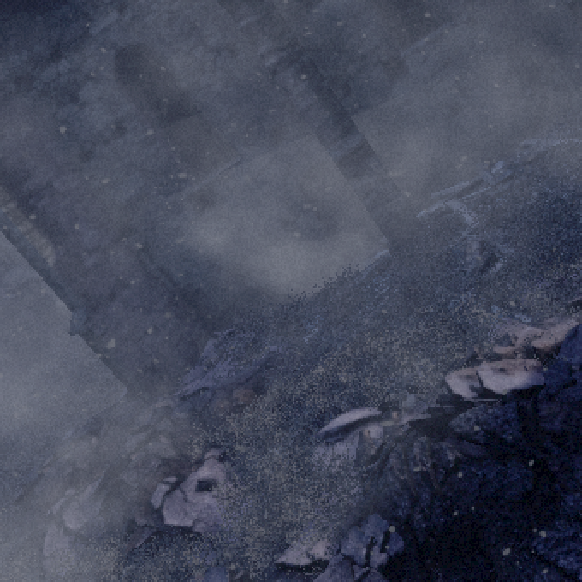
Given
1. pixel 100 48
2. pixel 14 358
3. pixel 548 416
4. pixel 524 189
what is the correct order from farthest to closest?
pixel 14 358, pixel 100 48, pixel 524 189, pixel 548 416

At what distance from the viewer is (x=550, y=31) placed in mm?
8461

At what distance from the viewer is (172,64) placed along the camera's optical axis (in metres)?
8.84

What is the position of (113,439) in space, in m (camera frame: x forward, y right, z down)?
(9.66, -2.85, 2.30)

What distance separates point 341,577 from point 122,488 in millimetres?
3850

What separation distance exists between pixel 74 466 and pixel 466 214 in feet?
24.0

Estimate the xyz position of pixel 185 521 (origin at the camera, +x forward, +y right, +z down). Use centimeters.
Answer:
(684, -116, 253)

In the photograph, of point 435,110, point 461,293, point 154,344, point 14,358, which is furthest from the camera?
point 14,358

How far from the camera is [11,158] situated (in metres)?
8.83

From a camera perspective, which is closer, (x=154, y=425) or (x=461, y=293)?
(x=461, y=293)

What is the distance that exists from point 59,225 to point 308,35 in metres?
5.25

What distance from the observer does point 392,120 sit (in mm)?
9419

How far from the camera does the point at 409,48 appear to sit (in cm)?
915

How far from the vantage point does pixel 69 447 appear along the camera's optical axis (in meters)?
10.2

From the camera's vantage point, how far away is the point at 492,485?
14.3 ft

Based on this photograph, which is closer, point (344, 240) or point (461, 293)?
point (461, 293)

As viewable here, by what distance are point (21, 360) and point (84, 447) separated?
11.6 m

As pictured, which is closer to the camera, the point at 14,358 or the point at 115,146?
the point at 115,146

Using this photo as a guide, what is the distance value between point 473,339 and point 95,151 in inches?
275

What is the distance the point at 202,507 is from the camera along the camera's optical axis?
691 centimetres

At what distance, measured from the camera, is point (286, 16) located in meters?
8.59

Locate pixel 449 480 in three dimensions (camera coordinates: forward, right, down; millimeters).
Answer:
(4573, 1269, 1450)

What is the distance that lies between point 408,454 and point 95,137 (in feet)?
24.1
